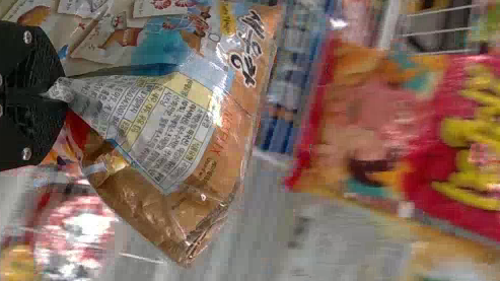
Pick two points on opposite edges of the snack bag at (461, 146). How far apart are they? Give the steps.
Physical size ≈ 14.4 cm
Endpoints: (461, 56), (461, 228)
Size in the image = 228 − 56 = 172 px
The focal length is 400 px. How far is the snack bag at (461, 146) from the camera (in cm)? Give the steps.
Distance from the camera = focal length × physical size ÷ size in the image = 400 × 14.4 ÷ 172 = 33.5 cm
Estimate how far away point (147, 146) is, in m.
0.163
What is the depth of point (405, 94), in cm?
33.9
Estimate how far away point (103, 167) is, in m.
0.167
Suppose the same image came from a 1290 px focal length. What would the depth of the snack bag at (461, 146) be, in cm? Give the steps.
Distance from the camera = focal length × physical size ÷ size in the image = 1290 × 14.4 ÷ 172 = 108.0 cm
